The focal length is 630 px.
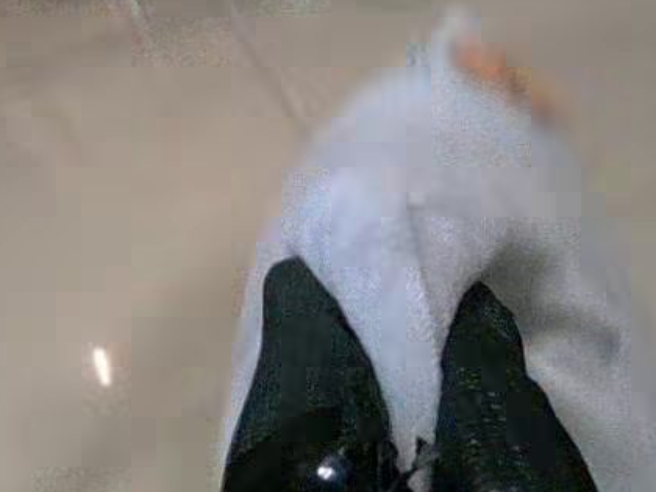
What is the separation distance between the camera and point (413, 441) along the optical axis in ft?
0.205

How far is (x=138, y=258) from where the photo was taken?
80.2 centimetres

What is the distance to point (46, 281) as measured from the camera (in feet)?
2.681

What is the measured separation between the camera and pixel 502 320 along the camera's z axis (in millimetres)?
70

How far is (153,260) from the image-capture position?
0.795 metres

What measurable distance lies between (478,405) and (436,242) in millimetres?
20

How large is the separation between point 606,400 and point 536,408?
40 mm

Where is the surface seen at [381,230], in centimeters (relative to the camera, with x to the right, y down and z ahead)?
(0.6, -0.2, 7.2)

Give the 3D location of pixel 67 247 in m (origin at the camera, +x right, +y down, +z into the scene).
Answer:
(-0.346, 0.002, 0.841)

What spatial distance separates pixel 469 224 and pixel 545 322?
2.3 centimetres

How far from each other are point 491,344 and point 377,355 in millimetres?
12

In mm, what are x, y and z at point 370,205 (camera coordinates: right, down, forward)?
(5, -5, 75)

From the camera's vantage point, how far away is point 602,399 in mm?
93

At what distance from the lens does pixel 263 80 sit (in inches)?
37.85

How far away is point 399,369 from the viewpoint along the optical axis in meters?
0.064

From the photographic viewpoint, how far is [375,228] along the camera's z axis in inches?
2.84
